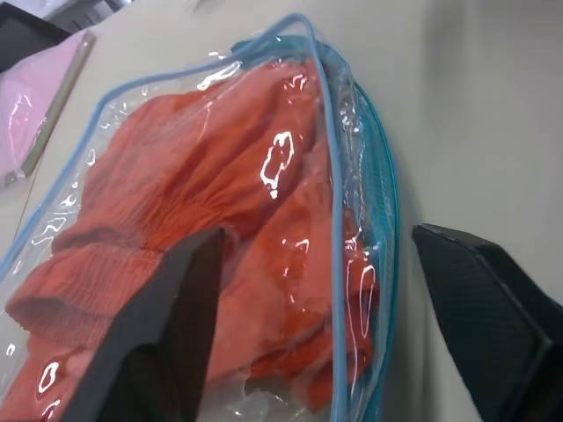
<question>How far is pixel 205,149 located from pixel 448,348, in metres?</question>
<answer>They're about 0.129 metres apart.</answer>
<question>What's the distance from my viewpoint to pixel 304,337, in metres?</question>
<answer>I'd say 0.107 metres.</answer>
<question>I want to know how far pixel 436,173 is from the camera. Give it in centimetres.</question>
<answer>Depth: 15.3 centimetres.</answer>
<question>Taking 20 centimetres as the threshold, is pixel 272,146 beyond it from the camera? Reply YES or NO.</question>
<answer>NO.</answer>
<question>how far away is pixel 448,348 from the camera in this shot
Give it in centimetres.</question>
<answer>Roughly 8.1 centimetres.</answer>
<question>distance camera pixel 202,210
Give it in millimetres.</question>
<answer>It's 141 millimetres away.</answer>
